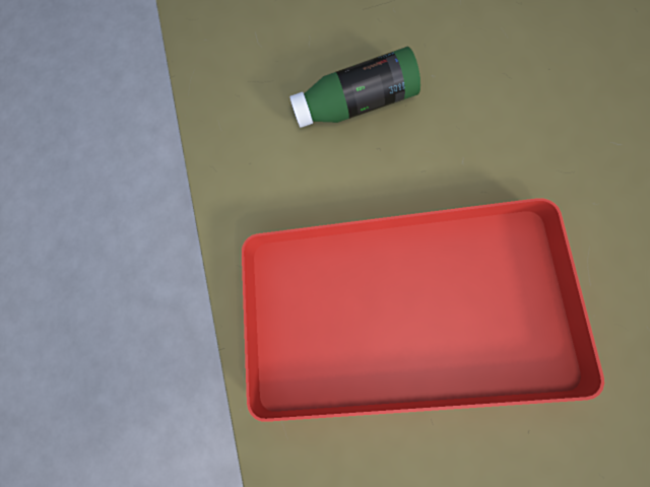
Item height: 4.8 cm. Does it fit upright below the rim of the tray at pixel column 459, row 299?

No

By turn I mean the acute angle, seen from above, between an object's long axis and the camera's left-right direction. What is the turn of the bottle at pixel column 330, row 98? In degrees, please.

17

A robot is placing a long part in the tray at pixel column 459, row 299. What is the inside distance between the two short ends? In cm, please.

26.0

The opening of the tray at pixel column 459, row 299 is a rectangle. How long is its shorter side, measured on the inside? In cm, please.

14.8

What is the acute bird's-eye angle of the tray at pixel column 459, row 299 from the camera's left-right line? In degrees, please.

5

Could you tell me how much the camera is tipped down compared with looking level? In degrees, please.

74

